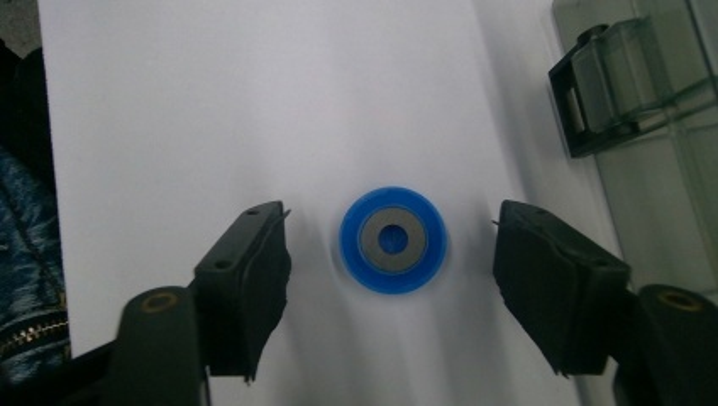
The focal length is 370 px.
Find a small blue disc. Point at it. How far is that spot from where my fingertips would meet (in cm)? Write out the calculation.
Where the fingertips would meet: pixel (387, 224), depth ~ 11.2 cm
Small blue disc: pixel (392, 232), depth ~ 10.1 cm
Ahead = object depth - fingertip depth = 10.1 - 11.2 = -1.1 cm
Right of the fingertips ~ 0.0 cm
Down from the fingertips ~ 0.2 cm
Distance = sqrt(ahead**2 + right**2 + down**2) = sqrt((-1.1)**2 + 0.0**2 + 0.2**2) = 1.1 cm
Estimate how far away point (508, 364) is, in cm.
10.3
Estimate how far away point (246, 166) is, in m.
0.111
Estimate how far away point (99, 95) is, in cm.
11.5
